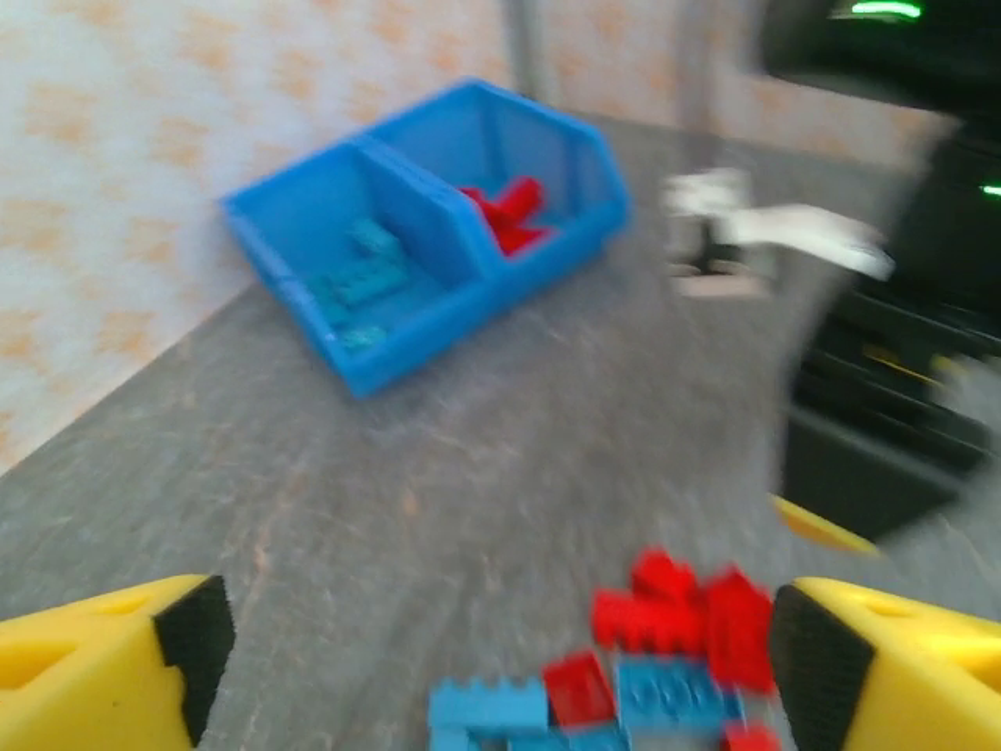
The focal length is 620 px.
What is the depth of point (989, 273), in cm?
19.2
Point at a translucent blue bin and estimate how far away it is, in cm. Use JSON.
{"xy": [398, 176], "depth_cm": 55.2}
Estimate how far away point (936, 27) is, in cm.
15.5
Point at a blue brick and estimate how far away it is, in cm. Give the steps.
Pixel: (665, 695)
Opposite edges: (616, 694), (736, 697)
Size in the image = sqrt((736 - 616)^2 + (697 - 694)^2) = 120 px
Physical size ≈ 6.2 cm
Depth = focal length * physical size / size in the image = 620 * 6.2 / 120 = 32.0 cm
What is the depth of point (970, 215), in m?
0.19
